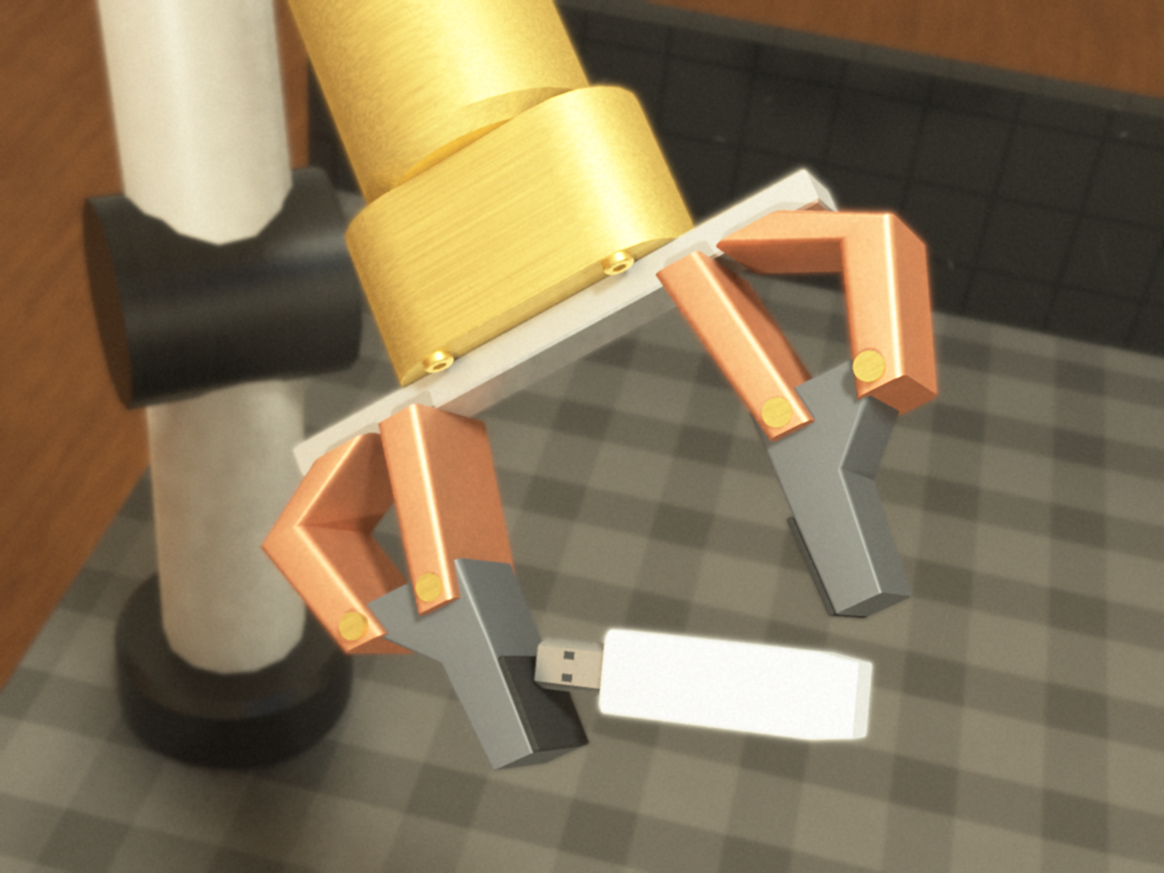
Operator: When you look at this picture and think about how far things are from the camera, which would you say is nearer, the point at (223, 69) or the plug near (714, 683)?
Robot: the plug near (714, 683)
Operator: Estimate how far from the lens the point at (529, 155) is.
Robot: around 28.3 cm
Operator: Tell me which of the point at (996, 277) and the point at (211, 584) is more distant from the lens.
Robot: the point at (996, 277)
